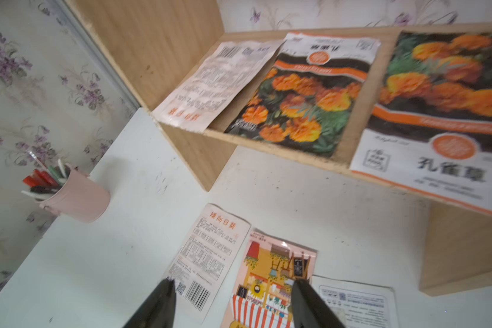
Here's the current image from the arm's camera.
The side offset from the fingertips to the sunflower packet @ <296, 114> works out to 6.3 cm to the right.
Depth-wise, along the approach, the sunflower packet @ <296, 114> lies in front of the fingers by 13.6 cm.
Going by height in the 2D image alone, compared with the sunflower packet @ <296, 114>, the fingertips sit lower.
